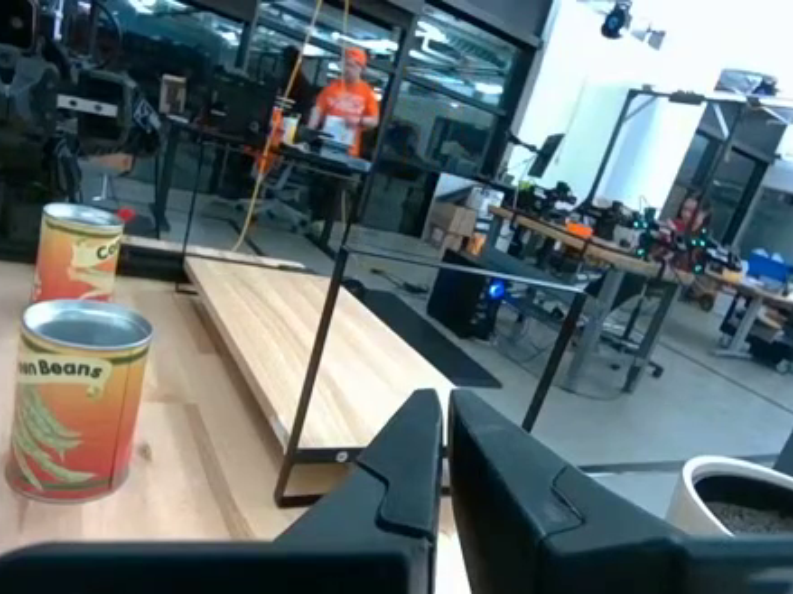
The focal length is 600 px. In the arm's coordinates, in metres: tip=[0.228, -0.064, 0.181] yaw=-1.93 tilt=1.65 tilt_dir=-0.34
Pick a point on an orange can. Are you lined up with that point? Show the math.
Orange can: at (78, 398)
Where the gripper would land, going straight down: below the picture
Gap right in the picture ≈ -0.148 m
Gap up in the picture ≈ 0.188 m
Picture right, in the arm's axes = (cos(yaw), sin(yaw)) = (cos(-1.93), sin(-1.93)) = (-0.352, -0.936)
Picture up, in the arm's axes = (-sin(yaw), cos(yaw)) = (0.936, -0.352)
Move = gap right · picture right + gap up · picture up = -0.148 · (-0.352, -0.936) + 0.188 · (0.936, -0.352) = (0.228, 0.072) m
Target = tip + move = (0.228, -0.064) + (0.228, 0.072) = (0.456, 0.008) m
Distance to move = √(0.228² + 0.072²) = 0.239 m
Lined up (within 0.02 m)? 0.239 ≥ 0.02, so no
